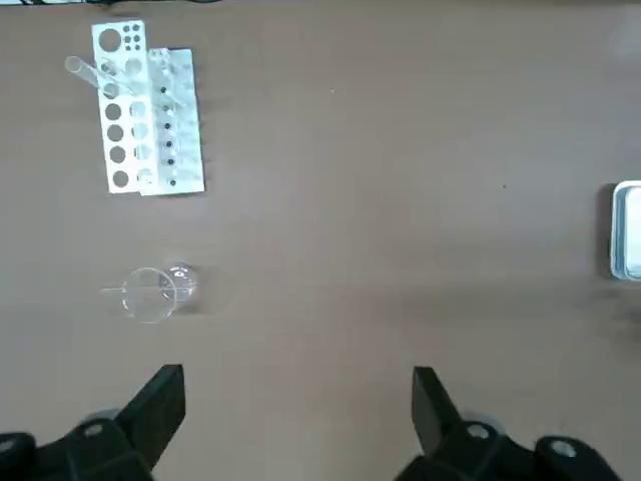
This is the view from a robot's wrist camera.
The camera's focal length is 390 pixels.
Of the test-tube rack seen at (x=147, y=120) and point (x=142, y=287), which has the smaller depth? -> the test-tube rack seen at (x=147, y=120)
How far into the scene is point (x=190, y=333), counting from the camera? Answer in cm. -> 63.3 centimetres
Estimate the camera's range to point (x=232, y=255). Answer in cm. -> 62.1 centimetres
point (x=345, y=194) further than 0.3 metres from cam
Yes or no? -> yes
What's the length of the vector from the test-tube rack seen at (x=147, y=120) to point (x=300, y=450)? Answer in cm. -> 55.8 centimetres
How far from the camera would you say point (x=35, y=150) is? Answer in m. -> 0.621 metres
